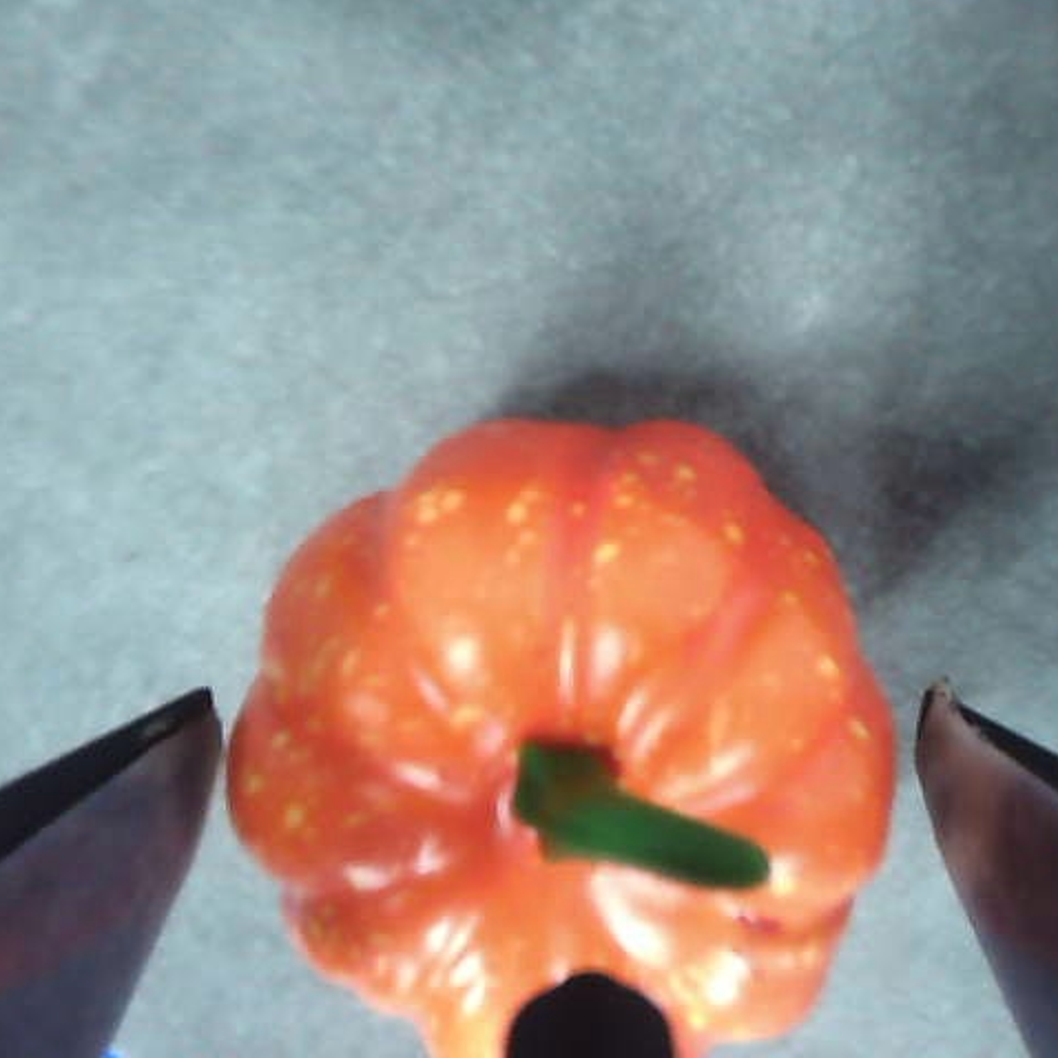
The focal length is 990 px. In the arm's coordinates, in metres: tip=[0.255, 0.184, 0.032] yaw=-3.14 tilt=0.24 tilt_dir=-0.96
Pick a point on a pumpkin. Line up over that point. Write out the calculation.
Pumpkin: pixel (561, 713)
Going straight down, the gripper lands at: (572, 716)
Offset right in the image ≈ 0.003 m
Offset up in the image ≈ 0.014 m
Image right, in the arm's axes = (cos(yaw), sin(yaw)) = (cos(-3.14), sin(-3.14)) = (-1.000, -0.002)
Image up, in the arm's axes = (-sin(yaw), cos(yaw)) = (0.002, -1.000)
Move = offset right × image right + offset up × image up = 0.003 × (-1.000, -0.002) + 0.014 × (0.002, -1.000) = (-0.003, -0.014) m
Goal = tip + move = (0.255, 0.184) + (-0.003, -0.014) = (0.252, 0.170) m
Length of the move = √((-0.003)² + (-0.014)²) = 0.014 m
Lined up to begin with (within 0.02 m)? 0.014 < 0.02, so yes
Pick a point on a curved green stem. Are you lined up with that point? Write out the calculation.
Curved green stem: pixel (627, 826)
Going straight down, the gripper lands at: (572, 716)
Offset right in the image ≈ 0.011 m
Offset up in the image ≈ 0.008 m, ignoring height (the point only appears below the landing spot because of the viewpoint)
Image right, in the arm's axes = (cos(yaw), sin(yaw)) = (cos(-3.14), sin(-3.14)) = (-1.000, -0.002)
Image up, in the arm's axes = (-sin(yaw), cos(yaw)) = (0.002, -1.000)
Move = offset right × image right + offset up × image up = 0.011 × (-1.000, -0.002) + 0.008 × (0.002, -1.000) = (-0.011, -0.008) m
Goal = tip + move = (0.255, 0.184) + (-0.011, -0.008) = (0.244, 0.176) m
Length of the move = √((-0.011)² + (-0.008)²) = 0.014 m
Lined up (within 0.02 m)? 0.014 < 0.02, so yes
